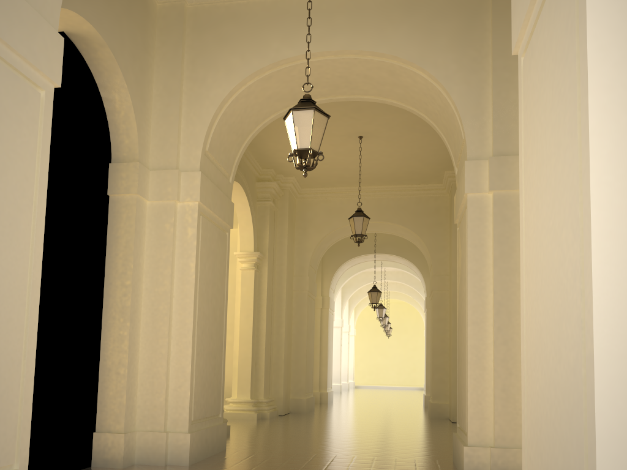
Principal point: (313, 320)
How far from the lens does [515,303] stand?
256 inches

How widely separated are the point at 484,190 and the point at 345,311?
26.2m

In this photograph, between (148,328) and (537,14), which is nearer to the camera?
(537,14)

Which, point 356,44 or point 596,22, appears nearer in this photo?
point 596,22

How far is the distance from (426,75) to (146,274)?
4657 millimetres

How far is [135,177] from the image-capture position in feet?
23.3

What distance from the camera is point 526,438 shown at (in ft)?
11.3

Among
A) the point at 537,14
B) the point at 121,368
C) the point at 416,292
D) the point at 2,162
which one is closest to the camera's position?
the point at 537,14

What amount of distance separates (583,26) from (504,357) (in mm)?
4579

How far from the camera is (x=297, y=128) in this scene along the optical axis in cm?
546

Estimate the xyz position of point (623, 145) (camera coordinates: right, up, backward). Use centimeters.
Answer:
(130, 73, -226)

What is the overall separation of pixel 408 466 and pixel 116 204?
5329mm

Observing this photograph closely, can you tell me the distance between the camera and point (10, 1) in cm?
383

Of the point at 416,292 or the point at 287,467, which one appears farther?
the point at 416,292

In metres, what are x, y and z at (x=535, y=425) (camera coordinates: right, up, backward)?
(1.31, -0.62, -3.17)

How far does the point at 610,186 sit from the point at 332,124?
1012 cm

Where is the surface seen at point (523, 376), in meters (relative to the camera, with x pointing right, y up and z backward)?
(1.37, -0.36, -3.51)

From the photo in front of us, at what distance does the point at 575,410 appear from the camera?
95.9 inches

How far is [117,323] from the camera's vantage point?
702cm

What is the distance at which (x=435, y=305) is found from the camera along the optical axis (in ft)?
49.6

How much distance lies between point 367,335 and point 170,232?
35.3m

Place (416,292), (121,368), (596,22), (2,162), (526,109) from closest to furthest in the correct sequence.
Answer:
(596,22)
(526,109)
(2,162)
(121,368)
(416,292)

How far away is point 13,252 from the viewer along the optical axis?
393 centimetres
